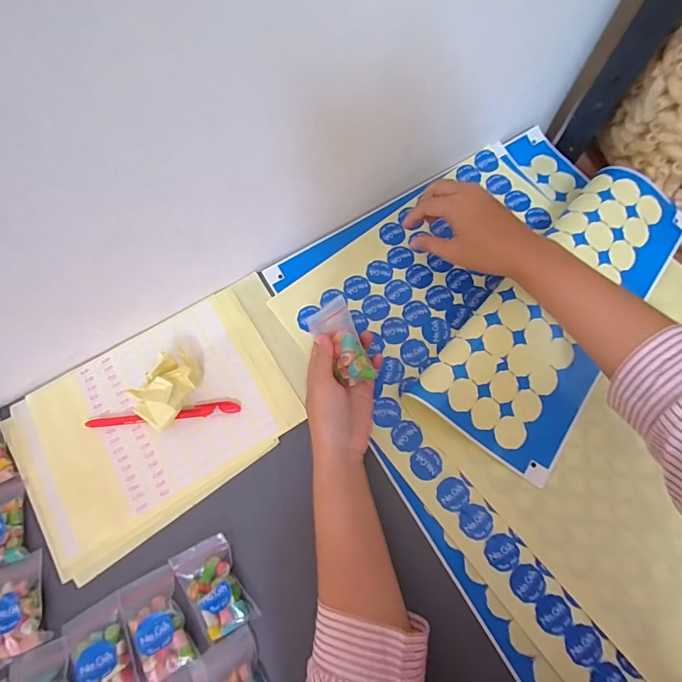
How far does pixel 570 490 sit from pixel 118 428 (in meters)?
0.427

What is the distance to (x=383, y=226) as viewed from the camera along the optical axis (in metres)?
0.459

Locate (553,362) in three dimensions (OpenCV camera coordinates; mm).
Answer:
(200, 20, 381)

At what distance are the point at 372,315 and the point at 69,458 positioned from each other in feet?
1.063

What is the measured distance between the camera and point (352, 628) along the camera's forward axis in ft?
0.951

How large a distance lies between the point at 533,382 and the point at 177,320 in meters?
0.361

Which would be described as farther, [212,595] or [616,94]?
[616,94]

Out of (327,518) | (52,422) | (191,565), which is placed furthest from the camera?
(52,422)

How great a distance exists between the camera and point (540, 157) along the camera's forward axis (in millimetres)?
487

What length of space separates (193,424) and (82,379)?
0.415 ft

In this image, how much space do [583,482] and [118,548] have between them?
16.63 inches

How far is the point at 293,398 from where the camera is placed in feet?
1.310

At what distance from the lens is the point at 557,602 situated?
338 millimetres

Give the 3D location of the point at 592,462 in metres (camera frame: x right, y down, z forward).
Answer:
(0.230, 0.111, 0.371)

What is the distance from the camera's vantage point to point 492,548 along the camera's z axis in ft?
1.153

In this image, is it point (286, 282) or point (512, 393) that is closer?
point (512, 393)

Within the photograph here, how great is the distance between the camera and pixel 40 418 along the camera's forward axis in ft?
1.320

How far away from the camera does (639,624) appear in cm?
33.5

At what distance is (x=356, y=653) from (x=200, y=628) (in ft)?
0.456

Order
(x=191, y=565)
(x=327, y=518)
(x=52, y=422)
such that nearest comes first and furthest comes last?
(x=327, y=518) < (x=191, y=565) < (x=52, y=422)

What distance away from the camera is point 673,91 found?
365 mm

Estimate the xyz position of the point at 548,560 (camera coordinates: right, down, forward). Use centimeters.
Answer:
(17.7, 18.8, 34.6)

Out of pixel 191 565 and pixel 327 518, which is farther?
pixel 191 565
